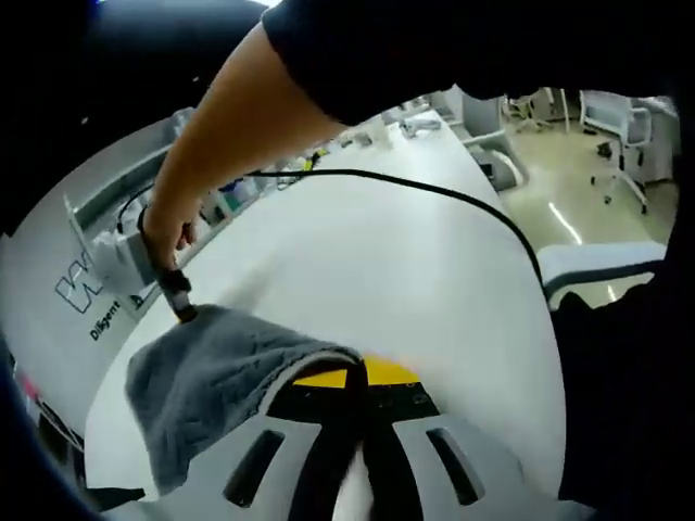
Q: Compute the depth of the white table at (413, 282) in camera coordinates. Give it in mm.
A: 163 millimeters from the camera.
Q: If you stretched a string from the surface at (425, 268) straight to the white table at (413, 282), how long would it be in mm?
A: About 16 millimeters.
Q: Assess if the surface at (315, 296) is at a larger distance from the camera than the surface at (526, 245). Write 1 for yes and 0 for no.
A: 1
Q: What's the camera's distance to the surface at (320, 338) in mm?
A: Maybe 161 millimeters.
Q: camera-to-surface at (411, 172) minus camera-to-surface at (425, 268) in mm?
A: About 192 millimeters further away.
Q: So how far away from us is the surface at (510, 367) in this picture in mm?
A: The depth is 81 millimeters.
